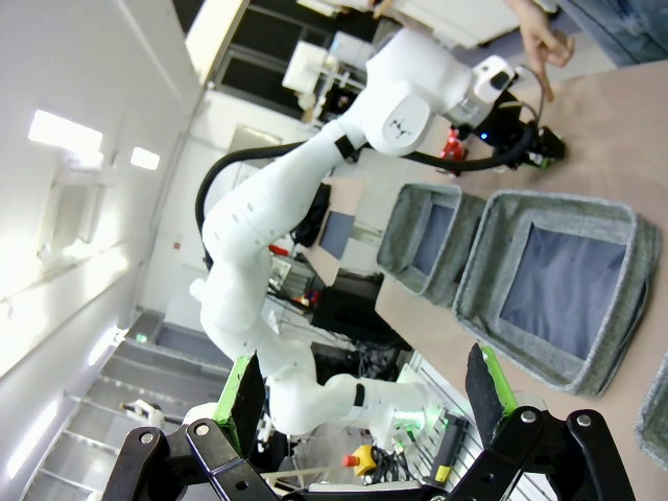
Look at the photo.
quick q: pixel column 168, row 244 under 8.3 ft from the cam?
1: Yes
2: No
2
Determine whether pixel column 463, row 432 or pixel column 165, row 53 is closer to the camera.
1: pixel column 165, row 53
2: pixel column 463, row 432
2
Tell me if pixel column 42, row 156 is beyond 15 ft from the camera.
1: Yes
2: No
2
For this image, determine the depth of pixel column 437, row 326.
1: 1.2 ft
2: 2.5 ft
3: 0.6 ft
2
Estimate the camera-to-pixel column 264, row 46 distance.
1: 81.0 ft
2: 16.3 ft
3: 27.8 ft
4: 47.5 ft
2
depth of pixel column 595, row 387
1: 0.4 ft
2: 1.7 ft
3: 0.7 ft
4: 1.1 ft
4
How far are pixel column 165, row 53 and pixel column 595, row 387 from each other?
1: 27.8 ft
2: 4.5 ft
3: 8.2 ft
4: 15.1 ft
4
